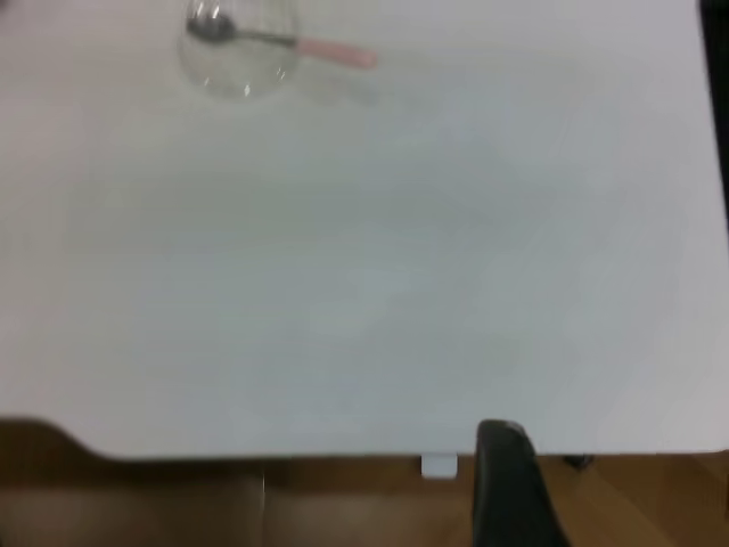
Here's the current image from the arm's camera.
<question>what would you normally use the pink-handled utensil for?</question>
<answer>It's a spoon, so it's for stirring or scooping food and drink.</answer>
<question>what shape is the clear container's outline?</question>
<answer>It's round.</answer>
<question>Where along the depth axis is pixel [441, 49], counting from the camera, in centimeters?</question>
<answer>50.1</answer>
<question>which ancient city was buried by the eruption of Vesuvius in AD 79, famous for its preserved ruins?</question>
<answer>Pompeii</answer>
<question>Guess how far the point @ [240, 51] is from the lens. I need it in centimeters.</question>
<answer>50.1</answer>
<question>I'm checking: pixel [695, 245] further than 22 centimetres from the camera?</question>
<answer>yes</answer>
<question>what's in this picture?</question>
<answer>A blurry view of a white tabletop with a clear dish near the top edge holding a spoon with a pink handle, above a brown wooden floor.</answer>
